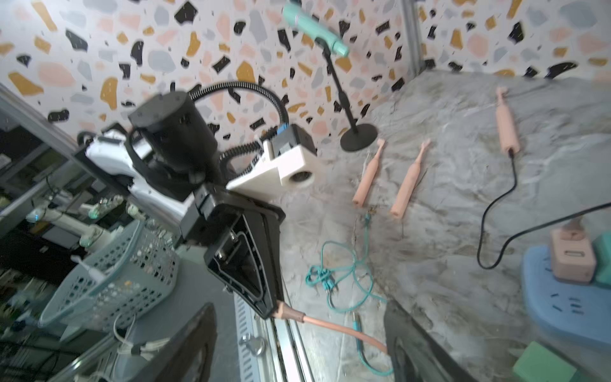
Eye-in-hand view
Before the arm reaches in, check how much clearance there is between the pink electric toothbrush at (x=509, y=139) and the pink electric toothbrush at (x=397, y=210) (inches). 5 inches
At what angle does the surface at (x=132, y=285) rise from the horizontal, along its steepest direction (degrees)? 87 degrees
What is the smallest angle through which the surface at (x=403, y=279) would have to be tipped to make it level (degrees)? 0 degrees
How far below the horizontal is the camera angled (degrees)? 37 degrees
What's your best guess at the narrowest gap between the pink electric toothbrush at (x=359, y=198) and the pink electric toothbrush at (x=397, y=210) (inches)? 3 inches
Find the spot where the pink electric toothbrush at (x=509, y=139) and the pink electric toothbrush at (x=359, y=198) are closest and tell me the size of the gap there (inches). 9 inches
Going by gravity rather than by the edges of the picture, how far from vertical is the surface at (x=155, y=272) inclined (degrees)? 5 degrees
